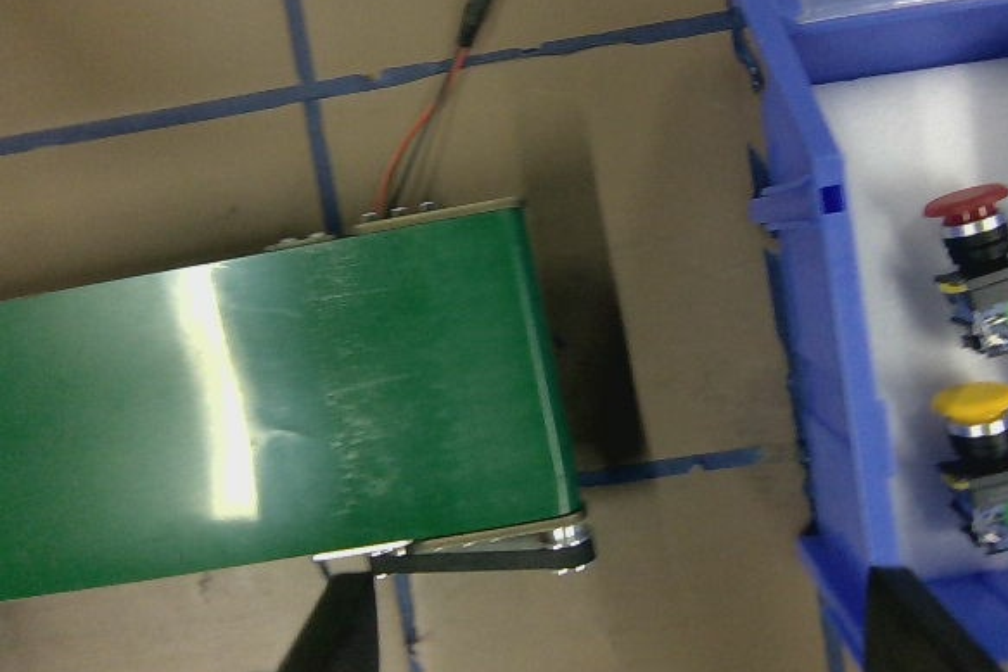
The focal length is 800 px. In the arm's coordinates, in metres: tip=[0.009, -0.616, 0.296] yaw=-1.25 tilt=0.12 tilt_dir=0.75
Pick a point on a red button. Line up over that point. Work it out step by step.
Red button: pixel (970, 204)
Where the gripper would land: (606, 400)
Error right in the picture ≈ 0.171 m
Error up in the picture ≈ 0.097 m
Picture right, in the arm's axes = (cos(yaw), sin(yaw)) = (cos(-1.25), sin(-1.25)) = (0.315, -0.949)
Picture up, in the arm's axes = (-sin(yaw), cos(yaw)) = (0.949, 0.315)
Move = error right · picture right + error up · picture up = 0.171 · (0.315, -0.949) + 0.097 · (0.949, 0.315) = (0.146, -0.132) m
New position = tip + move = (0.009, -0.616) + (0.146, -0.132) = (0.155, -0.748) m
Distance to move = √(0.146² + (-0.132)²) = 0.197 m
Lined up to begin with (within 0.02 m)? 0.197 ≥ 0.02, so no
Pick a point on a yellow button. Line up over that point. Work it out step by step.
Yellow button: pixel (974, 403)
Where the gripper would land: (606, 400)
Error right in the picture ≈ 0.177 m
Error up in the picture ≈ 0.002 m
Picture right, in the arm's axes = (cos(yaw), sin(yaw)) = (cos(-1.25), sin(-1.25)) = (0.315, -0.949)
Picture up, in the arm's axes = (-sin(yaw), cos(yaw)) = (0.949, 0.315)
Move = error right · picture right + error up · picture up = 0.177 · (0.315, -0.949) + 0.002 · (0.949, 0.315) = (0.058, -0.167) m
New position = tip + move = (0.009, -0.616) + (0.058, -0.167) = (0.067, -0.783) m
Distance to move = √(0.058² + (-0.167)²) = 0.177 m
Lined up to begin with (within 0.02 m)? 0.177 ≥ 0.02, so no
